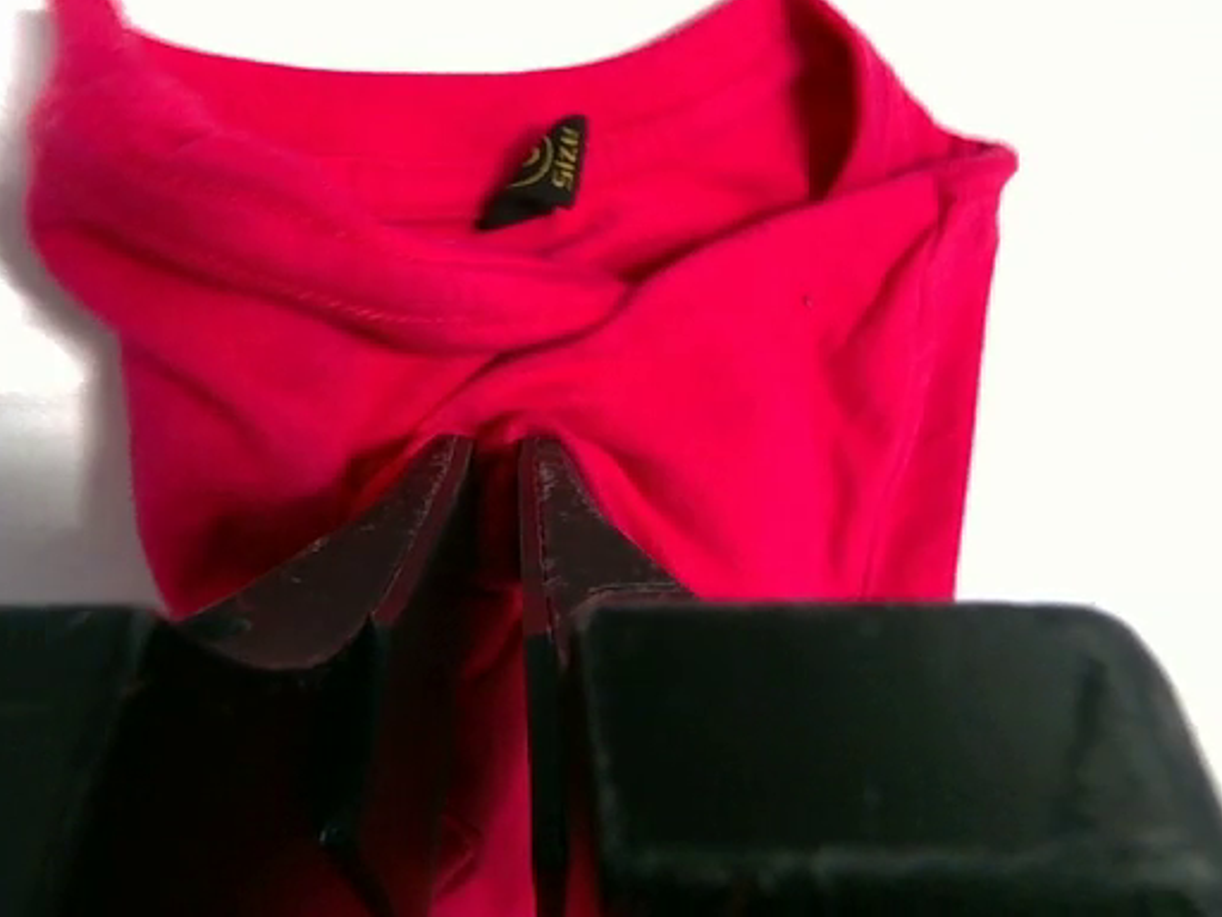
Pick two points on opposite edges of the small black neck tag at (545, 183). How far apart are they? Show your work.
True span: about 1.0 cm
Edges: (523, 166), (572, 204)
Span in the image = sqrt((572 - 523)^2 + (204 - 166)^2) = 62 px
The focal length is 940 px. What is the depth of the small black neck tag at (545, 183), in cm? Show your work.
Distance = focal length * true span / span in the image = 940 * 1.0 / 62 = 15.2 cm
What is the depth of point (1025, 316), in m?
0.272
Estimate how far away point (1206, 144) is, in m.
0.359
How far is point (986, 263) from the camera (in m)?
0.227
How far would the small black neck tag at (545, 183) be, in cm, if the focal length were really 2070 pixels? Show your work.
Distance = focal length * true span / span in the image = 2070 * 1.0 / 62 = 33.4 cm
